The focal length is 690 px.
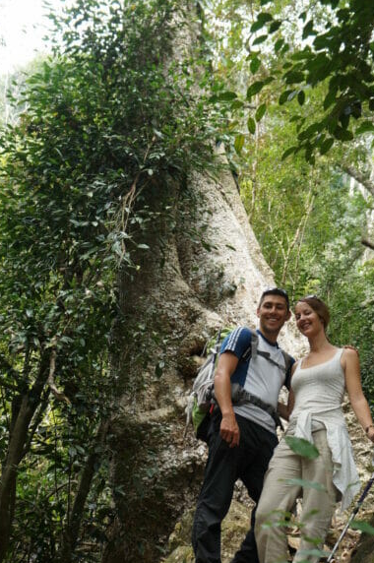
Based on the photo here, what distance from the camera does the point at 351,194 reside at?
75.7ft

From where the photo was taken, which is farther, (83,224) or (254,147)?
(254,147)

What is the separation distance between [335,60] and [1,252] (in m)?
4.15

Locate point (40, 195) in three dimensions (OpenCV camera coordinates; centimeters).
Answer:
(-143, -83, 683)

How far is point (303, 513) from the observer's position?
3.42 m

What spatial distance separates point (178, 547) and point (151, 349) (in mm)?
2188

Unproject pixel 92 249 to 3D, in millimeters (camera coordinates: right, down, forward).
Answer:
(-873, -287, 6395)

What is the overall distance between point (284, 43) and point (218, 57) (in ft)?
32.5

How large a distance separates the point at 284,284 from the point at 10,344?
256 inches

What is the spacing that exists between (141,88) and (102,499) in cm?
428

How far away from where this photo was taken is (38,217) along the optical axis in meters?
6.74

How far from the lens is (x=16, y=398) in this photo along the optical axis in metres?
6.04

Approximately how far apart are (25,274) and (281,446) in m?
3.50

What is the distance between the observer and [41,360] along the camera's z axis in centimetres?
600

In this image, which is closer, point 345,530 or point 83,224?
point 345,530

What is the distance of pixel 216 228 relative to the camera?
7931 millimetres

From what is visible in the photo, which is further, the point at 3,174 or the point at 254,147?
the point at 254,147

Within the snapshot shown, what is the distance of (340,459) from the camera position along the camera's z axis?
143 inches

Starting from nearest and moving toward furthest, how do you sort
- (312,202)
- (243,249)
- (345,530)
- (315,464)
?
1. (345,530)
2. (315,464)
3. (243,249)
4. (312,202)

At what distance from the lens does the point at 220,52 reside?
1194cm

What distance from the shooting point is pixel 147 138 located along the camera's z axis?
278 inches

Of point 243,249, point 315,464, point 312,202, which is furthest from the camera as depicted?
point 312,202

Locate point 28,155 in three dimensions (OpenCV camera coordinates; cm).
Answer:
(-158, -125, 699)
